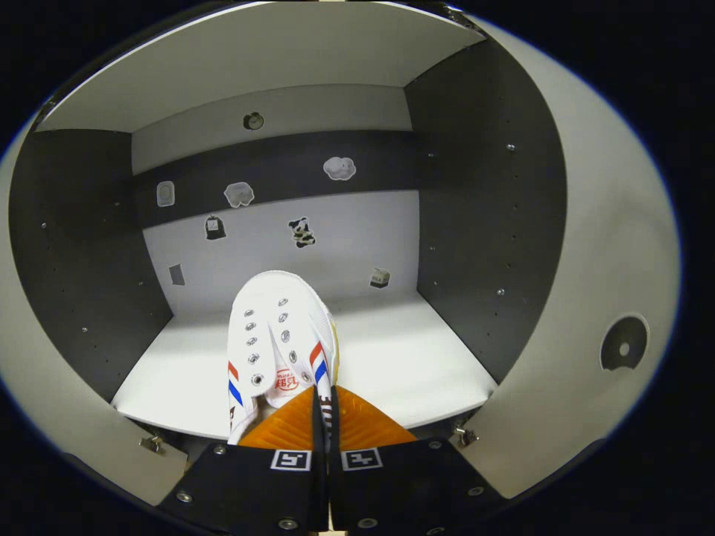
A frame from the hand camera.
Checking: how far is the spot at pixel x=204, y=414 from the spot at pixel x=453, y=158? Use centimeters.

49.4 centimeters

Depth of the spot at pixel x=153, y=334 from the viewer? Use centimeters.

31.5 centimeters

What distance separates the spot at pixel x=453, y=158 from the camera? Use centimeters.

26.4 centimeters

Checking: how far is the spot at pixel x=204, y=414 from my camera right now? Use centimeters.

19.4 centimeters

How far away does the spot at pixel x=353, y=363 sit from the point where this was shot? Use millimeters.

304 millimeters

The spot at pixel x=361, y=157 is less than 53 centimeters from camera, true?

Yes

